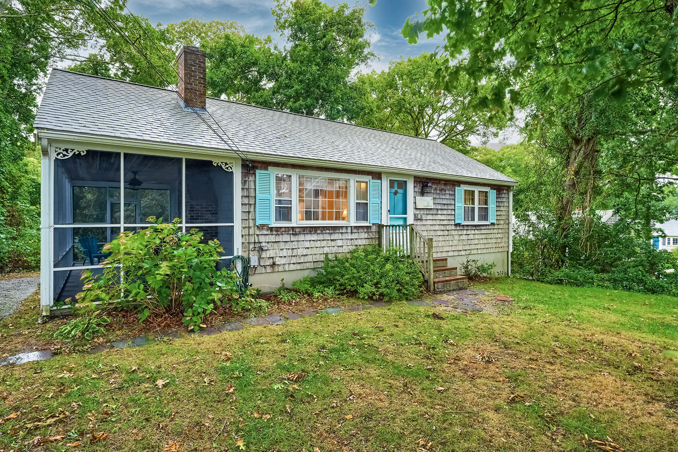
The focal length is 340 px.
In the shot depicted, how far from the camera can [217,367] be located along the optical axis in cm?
367

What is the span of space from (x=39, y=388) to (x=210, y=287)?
94.0 inches

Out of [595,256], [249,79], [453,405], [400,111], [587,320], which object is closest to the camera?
[453,405]

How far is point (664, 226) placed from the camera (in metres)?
33.5

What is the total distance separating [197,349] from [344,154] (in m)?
5.73

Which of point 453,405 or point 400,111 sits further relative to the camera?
point 400,111

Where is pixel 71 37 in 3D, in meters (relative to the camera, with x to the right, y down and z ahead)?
(-10.51, -7.40, 13.21)

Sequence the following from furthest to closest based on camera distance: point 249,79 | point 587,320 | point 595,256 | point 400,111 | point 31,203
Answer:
point 400,111 → point 249,79 → point 31,203 → point 595,256 → point 587,320

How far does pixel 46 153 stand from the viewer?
512 centimetres

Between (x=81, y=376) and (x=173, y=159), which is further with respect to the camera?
(x=173, y=159)

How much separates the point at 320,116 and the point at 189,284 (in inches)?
593

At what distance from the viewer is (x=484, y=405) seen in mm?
3002

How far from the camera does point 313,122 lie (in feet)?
36.0

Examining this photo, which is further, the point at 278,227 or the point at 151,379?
the point at 278,227

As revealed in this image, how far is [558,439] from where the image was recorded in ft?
8.41

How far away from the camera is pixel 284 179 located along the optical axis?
7.43 meters

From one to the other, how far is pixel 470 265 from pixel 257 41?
17629 millimetres

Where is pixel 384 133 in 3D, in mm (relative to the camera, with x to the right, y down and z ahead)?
(1717, -3534, 12797)

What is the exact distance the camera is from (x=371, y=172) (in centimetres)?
862

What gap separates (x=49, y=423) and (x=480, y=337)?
486cm

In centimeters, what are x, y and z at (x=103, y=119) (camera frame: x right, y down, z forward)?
(-417, -188, 593)

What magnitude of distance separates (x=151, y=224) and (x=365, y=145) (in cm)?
630

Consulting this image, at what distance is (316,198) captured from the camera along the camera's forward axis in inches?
310
